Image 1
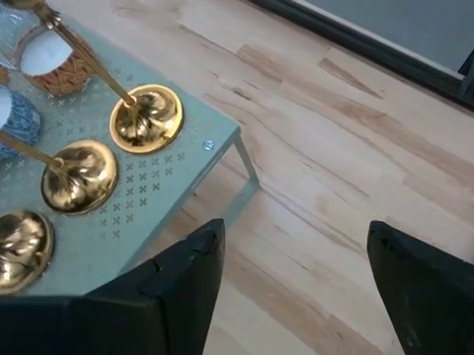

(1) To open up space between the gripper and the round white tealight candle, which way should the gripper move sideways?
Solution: right
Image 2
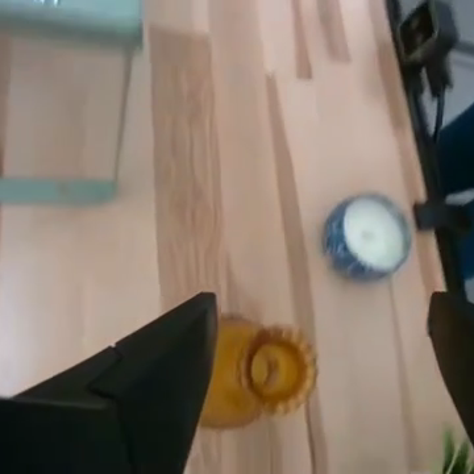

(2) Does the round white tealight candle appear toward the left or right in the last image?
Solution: right
